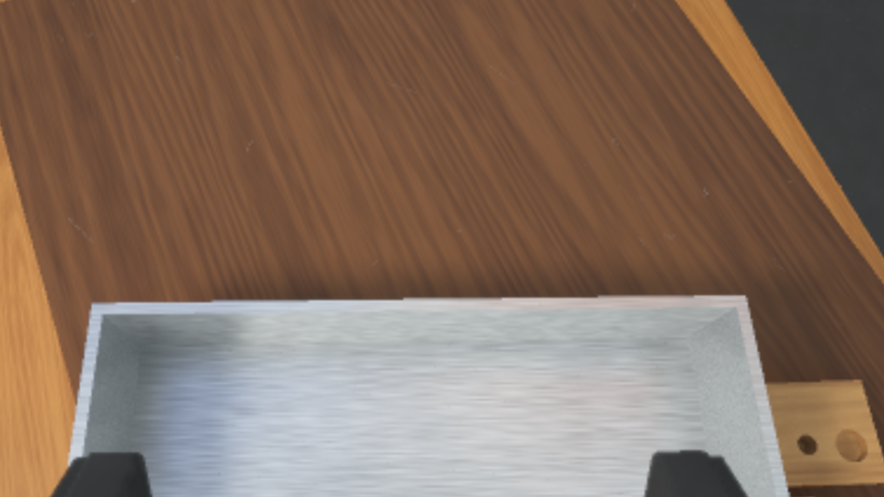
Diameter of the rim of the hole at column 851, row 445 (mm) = 15
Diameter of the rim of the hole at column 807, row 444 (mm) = 9
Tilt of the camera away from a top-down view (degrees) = 22
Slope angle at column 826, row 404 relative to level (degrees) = 0
